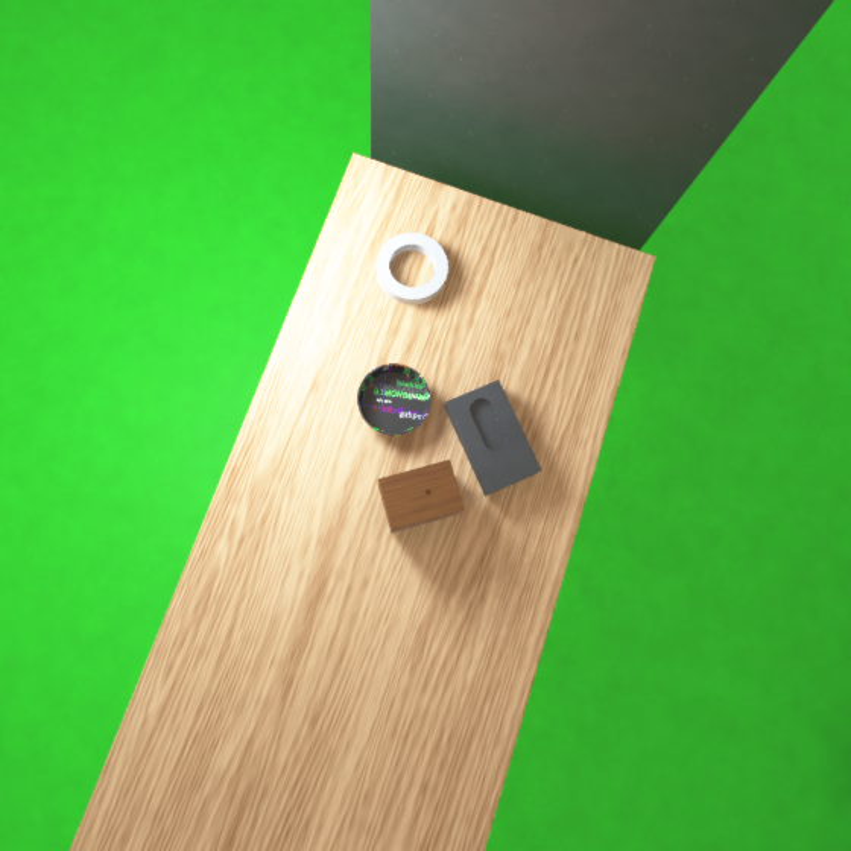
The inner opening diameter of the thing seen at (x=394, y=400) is 108 mm.
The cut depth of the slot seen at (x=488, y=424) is 8 mm.
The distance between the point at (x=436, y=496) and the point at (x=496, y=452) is 123 mm.
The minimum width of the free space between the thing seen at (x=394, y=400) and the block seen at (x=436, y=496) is 62 mm.
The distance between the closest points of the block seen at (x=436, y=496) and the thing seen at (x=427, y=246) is 270 mm.
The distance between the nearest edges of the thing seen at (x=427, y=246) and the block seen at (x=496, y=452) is 171 mm.
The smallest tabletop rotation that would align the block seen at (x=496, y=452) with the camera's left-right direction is 66 degrees.
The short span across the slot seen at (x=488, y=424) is 36 mm.
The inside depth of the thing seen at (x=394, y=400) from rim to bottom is 23 mm.
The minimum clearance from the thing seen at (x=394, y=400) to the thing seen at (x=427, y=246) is 110 mm.
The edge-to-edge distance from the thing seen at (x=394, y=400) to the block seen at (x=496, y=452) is 23 mm.
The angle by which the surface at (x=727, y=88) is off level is 90 degrees.
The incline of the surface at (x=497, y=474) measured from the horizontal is 0 degrees.
